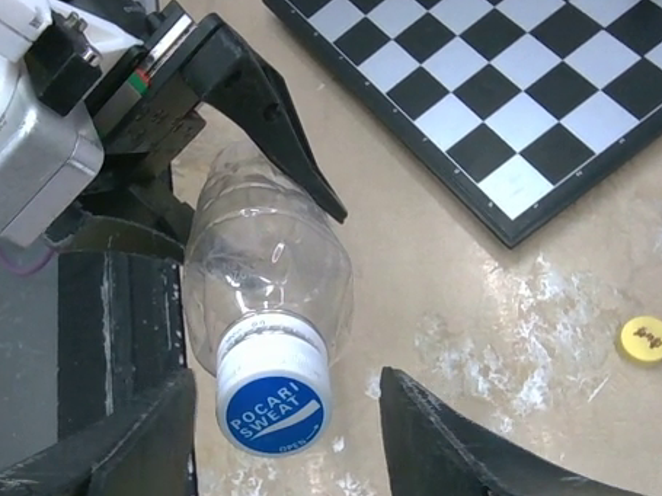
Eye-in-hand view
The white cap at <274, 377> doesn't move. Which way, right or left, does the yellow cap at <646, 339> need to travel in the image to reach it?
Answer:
Left.
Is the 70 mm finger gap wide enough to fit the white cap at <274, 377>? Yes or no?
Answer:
Yes.
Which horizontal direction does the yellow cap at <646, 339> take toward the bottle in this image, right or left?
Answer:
Left.
